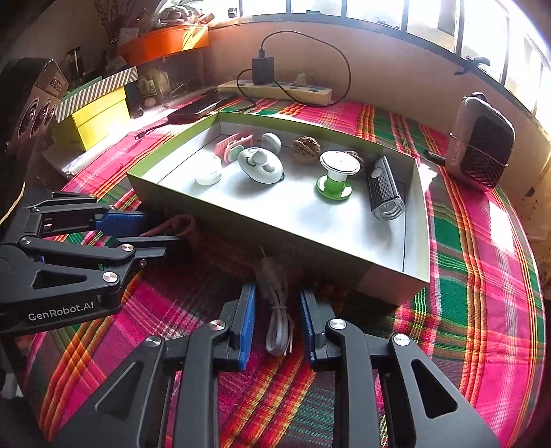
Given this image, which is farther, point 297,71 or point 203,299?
point 297,71

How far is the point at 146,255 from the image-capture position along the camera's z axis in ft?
0.337

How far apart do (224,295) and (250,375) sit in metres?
0.053

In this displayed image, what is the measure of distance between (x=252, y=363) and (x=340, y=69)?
1.838 ft

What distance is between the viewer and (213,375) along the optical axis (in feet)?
0.175

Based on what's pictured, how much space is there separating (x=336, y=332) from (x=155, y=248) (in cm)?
10.7

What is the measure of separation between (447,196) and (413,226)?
0.123 metres

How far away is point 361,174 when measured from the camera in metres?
0.196

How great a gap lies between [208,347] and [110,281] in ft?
0.163

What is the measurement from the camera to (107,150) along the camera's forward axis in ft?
0.905

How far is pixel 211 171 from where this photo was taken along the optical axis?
0.599 ft

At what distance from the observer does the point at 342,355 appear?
60mm

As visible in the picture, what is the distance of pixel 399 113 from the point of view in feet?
1.271

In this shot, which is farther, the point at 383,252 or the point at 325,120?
the point at 325,120

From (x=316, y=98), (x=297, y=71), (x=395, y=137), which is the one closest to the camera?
(x=395, y=137)

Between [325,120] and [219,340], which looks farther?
[325,120]

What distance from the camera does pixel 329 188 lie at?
0.179 metres

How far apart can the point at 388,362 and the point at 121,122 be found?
0.588 metres

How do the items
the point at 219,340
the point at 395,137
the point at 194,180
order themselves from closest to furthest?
1. the point at 219,340
2. the point at 194,180
3. the point at 395,137

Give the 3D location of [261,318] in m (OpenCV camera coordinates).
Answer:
(-0.007, 0.052, 0.118)

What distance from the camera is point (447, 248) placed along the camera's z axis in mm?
147

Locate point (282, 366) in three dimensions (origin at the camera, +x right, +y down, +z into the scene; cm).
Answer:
(0.5, 7.5, 10.0)

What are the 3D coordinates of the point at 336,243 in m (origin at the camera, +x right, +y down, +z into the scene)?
(0.046, 0.009, 0.151)
